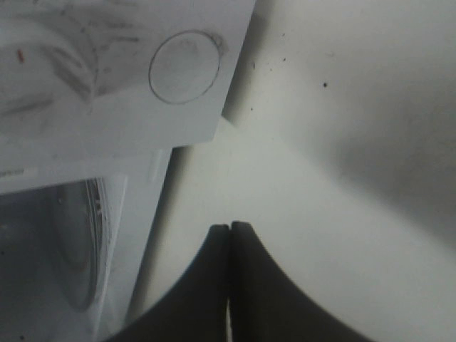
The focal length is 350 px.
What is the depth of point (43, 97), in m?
0.116
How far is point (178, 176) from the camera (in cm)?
26.7
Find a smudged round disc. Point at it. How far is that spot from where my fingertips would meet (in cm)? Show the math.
Where the fingertips would meet: pixel (228, 249), depth ≈ 12.0 cm
Smudged round disc: pixel (186, 68), depth ≈ 15.8 cm
Forward = object depth - fingertip depth = 15.8 - 12.0 = 3.8 cm
Right of the fingertips ≈ -1.9 cm
Down from the fingertips ≈ -7.1 cm
Total distance = sqrt(forward^2 + right^2 + down^2) = sqrt(3.8^2 + (-1.9)^2 + (-7.1)^2) = 8.3 cm
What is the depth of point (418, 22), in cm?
12.0
